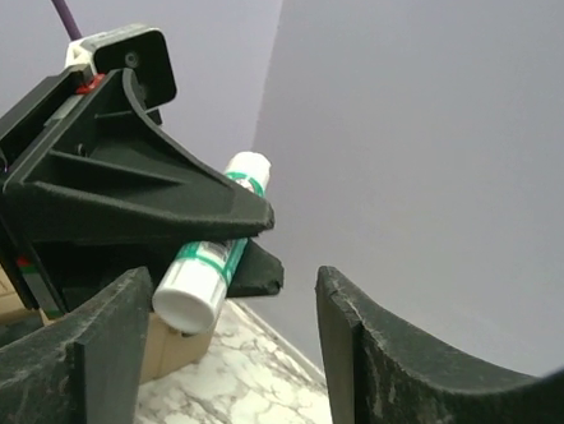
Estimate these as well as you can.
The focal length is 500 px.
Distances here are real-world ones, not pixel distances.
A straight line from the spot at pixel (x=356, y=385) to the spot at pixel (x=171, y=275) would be 7.0 cm long.
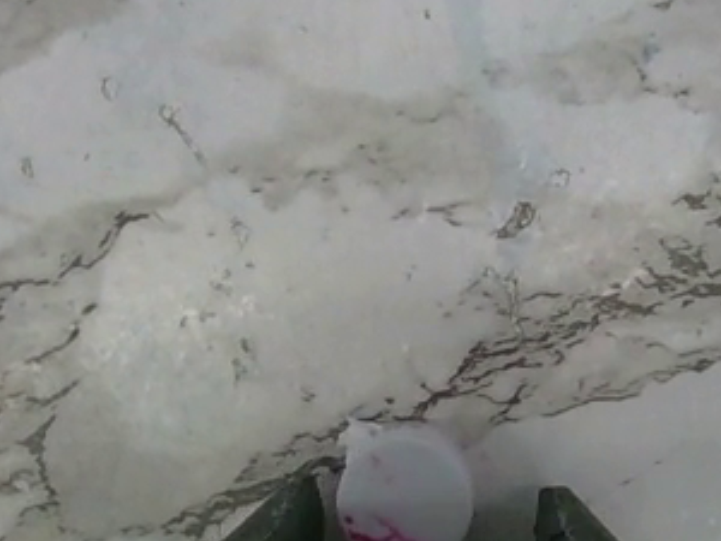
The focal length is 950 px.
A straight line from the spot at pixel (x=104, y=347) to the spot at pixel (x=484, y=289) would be 6.3 cm long.
